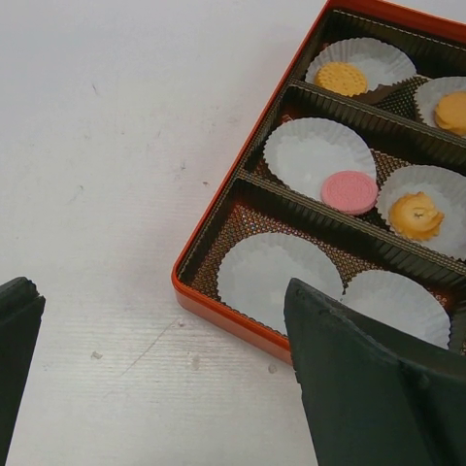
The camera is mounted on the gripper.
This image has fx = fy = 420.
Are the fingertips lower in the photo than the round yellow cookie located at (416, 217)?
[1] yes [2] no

[1]

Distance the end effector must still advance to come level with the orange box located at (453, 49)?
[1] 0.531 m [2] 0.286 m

[2]

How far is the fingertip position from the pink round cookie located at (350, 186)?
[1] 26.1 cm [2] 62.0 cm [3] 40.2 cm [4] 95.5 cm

[1]

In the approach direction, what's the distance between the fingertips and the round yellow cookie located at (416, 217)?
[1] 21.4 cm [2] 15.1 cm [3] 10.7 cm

[2]

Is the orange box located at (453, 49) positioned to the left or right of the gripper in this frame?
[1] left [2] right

[2]

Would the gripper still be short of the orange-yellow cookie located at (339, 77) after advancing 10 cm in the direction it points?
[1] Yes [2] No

[1]

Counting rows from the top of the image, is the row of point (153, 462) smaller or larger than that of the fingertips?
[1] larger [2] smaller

[1]

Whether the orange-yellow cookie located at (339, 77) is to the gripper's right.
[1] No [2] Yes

[2]

